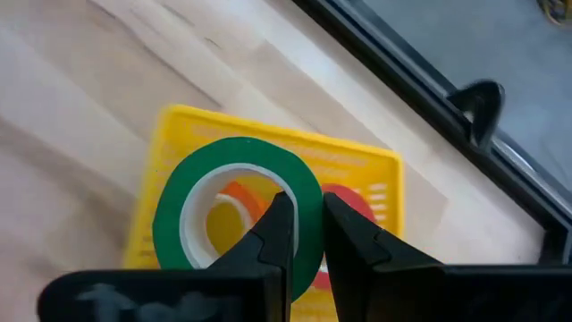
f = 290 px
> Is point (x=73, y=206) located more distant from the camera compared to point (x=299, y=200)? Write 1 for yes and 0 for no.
1
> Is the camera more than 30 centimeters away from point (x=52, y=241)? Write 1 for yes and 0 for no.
0
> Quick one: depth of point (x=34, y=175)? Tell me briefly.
The range from the camera to point (x=34, y=175) is 18.0 centimeters.
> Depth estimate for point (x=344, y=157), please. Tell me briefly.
Point (x=344, y=157) lies at roughly 20.4 centimeters from the camera.
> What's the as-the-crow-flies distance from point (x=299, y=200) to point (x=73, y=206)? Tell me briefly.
From point (x=299, y=200) to point (x=73, y=206) it is 16.2 centimeters.
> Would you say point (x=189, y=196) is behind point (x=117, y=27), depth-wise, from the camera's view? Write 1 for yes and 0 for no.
0
